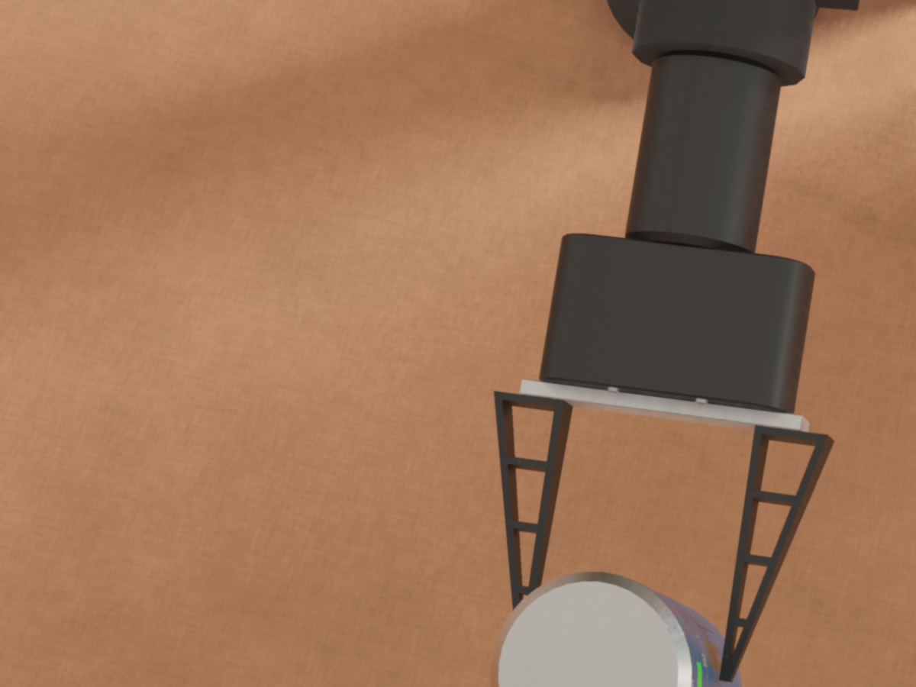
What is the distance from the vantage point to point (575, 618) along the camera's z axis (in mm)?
1180

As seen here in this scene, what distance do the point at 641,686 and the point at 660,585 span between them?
13.77 inches

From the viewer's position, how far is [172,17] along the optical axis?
1711 millimetres

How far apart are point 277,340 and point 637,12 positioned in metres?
0.255

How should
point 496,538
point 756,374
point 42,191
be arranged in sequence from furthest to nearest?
point 42,191, point 496,538, point 756,374

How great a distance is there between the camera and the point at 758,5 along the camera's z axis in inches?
48.44

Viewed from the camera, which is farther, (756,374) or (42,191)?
(42,191)

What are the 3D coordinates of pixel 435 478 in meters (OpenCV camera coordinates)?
(-0.011, 0.064, 1.553)

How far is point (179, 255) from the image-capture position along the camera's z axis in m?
1.627

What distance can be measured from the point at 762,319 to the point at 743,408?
34 mm

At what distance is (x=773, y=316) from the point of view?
3.998ft

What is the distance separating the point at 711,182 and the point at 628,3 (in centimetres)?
45.9

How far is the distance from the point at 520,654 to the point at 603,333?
13.0 cm

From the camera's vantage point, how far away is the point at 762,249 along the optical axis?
1.621m

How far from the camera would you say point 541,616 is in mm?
1184

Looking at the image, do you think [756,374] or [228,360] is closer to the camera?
[756,374]

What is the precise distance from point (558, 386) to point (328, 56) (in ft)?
1.609

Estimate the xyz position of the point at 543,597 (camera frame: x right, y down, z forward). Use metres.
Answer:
(0.031, 0.091, 1.184)

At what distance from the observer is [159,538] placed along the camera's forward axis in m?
1.538

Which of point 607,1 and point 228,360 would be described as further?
point 607,1

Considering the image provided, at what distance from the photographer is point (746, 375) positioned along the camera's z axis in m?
1.216

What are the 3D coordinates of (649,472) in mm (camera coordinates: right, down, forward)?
(91, 61, 1552)

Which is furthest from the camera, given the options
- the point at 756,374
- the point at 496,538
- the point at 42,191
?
the point at 42,191
